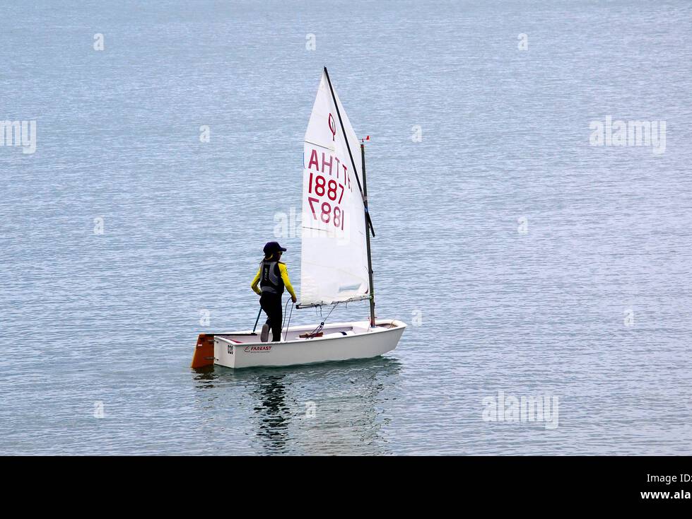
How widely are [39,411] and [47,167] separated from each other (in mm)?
42430

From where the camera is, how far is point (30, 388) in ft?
120

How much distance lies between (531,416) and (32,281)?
78.8 feet

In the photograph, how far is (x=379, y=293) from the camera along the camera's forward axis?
48.9 m

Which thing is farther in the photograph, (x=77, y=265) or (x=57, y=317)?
(x=77, y=265)

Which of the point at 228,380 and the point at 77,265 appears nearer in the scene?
the point at 228,380

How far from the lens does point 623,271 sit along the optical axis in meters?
52.0

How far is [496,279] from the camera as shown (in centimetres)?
5075

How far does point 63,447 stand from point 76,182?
136ft

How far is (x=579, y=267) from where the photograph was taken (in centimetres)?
5278

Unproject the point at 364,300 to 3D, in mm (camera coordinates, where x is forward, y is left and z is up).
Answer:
(47063, -639, -1439)

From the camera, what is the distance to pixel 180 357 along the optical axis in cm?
3951

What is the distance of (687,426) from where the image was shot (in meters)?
33.6

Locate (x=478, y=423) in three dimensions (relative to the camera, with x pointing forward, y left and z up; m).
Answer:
(33.44, -3.28, -4.04)

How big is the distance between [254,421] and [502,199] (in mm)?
35434

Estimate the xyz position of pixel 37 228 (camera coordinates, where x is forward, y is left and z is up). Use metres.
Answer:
(61.57, 14.12, 1.44)

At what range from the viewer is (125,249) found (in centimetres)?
5725

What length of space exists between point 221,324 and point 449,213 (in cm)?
2177

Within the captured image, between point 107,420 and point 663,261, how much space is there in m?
27.7
